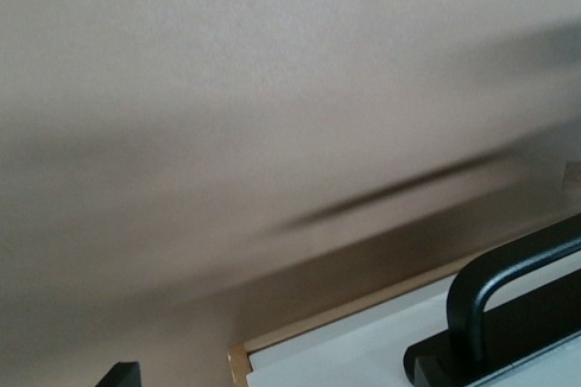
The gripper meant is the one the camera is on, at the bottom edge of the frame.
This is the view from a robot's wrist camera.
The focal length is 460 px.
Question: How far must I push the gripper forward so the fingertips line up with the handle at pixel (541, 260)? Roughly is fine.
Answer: 3 centimeters

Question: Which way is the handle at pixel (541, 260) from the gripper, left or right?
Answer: right

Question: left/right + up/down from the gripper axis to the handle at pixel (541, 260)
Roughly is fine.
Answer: right: 11 centimeters, up: 3 centimeters

